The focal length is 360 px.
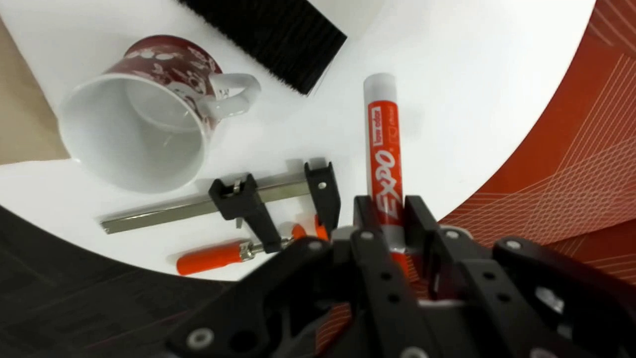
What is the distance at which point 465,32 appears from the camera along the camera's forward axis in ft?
0.989

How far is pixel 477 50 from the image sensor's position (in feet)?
1.020

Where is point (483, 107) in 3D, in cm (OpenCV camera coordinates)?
(15.3, -6.8, 34.3)

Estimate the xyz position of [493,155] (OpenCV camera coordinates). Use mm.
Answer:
(178, -25, 376)

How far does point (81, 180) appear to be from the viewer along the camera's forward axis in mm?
362

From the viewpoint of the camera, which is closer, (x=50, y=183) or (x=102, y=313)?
(x=50, y=183)

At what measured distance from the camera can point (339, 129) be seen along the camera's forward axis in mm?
348

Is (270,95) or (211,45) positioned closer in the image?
(211,45)

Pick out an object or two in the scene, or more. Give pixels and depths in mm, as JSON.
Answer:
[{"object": "marker", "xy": [385, 164], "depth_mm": 170}, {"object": "cup", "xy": [171, 67], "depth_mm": 248}]

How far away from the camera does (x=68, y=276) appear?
1579 mm

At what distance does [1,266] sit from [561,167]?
6.534 ft

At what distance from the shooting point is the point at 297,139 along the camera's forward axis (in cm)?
35.2

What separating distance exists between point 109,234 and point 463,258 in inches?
16.10

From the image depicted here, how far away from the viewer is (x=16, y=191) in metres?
0.365

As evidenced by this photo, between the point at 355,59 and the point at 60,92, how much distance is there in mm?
250

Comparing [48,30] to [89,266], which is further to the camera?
[89,266]

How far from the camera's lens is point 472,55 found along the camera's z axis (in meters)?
0.313

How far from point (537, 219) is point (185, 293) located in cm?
151.2
